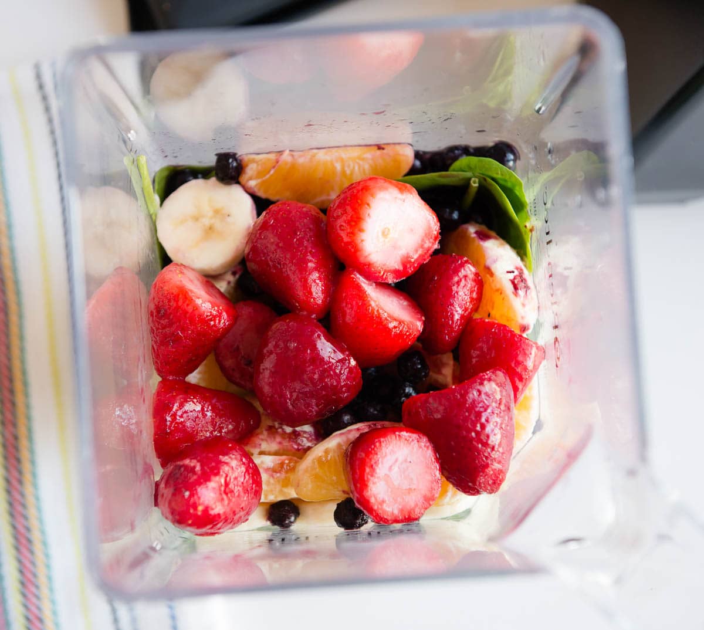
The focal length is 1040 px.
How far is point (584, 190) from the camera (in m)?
0.30
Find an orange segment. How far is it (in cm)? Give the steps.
Position in the image: (320, 170)
Endpoints: (239, 182), (412, 159)
Size in pixels = sqrt((412 - 239)**2 + (182 - 159)**2) = 175 px
Physical size ~ 5.4 cm
Distance = focal length * physical size / size in pixels = 1040 * 5.4 / 175 = 32.1 cm
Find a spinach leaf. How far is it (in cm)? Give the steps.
Position in the image: (495, 189)
Endpoints: (450, 168), (530, 229)
Size in pixels = sqrt((530 - 450)**2 + (229 - 168)**2) = 101 px
Physical size ~ 3.1 cm
Distance = focal length * physical size / size in pixels = 1040 * 3.1 / 101 = 31.9 cm
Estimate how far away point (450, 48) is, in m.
0.30
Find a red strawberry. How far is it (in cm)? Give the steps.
Position in the image: (469, 430)
Endpoints: (456, 385), (488, 492)
Size in pixels = sqrt((488 - 456)**2 + (492 - 385)**2) = 112 px
Physical size ~ 3.1 cm
Distance = focal length * physical size / size in pixels = 1040 * 3.1 / 112 = 28.8 cm
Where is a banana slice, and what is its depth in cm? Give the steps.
Position in the image: (206, 224)
Endpoints: (163, 246), (253, 201)
Size in pixels = sqrt((253 - 163)**2 + (246 - 201)**2) = 101 px
Physical size ~ 3.1 cm
Distance = focal length * physical size / size in pixels = 1040 * 3.1 / 101 = 31.9 cm
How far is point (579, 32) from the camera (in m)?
0.28
